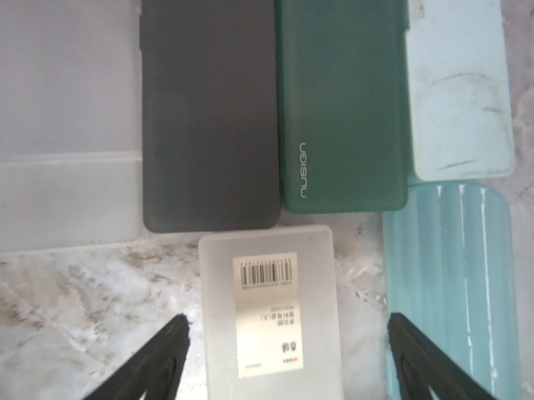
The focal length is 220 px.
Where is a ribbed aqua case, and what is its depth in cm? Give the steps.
Location: (448, 277)
Edges: (386, 296), (514, 288)
Size in the image = sqrt((514 - 386)**2 + (296 - 288)**2) = 128 px
Physical size ~ 7.4 cm
Distance = focal length * physical size / size in the image = 220 * 7.4 / 128 = 12.7 cm
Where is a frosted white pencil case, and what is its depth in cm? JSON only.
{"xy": [268, 312], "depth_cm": 11.7}
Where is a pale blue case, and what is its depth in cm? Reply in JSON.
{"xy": [459, 87], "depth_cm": 12.8}
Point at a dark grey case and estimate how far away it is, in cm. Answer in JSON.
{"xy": [209, 121], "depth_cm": 11.3}
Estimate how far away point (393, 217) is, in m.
0.135
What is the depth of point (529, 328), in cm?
15.7
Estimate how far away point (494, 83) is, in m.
0.131
